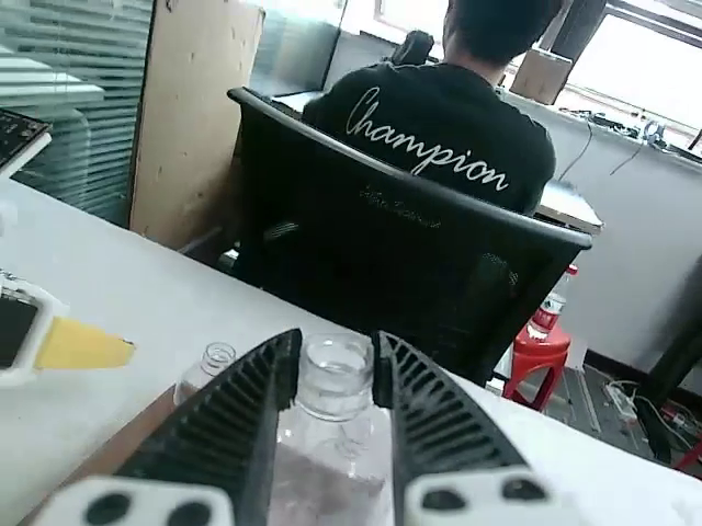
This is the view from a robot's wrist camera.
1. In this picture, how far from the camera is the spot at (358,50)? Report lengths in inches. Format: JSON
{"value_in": 89.9}
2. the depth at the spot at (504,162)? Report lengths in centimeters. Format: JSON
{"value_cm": 71.7}
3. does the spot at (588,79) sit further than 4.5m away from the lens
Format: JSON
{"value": false}
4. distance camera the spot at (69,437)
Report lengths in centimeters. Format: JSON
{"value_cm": 33.6}
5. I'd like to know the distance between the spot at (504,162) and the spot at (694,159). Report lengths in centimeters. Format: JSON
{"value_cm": 152.9}
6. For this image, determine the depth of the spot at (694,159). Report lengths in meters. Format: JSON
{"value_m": 1.812}
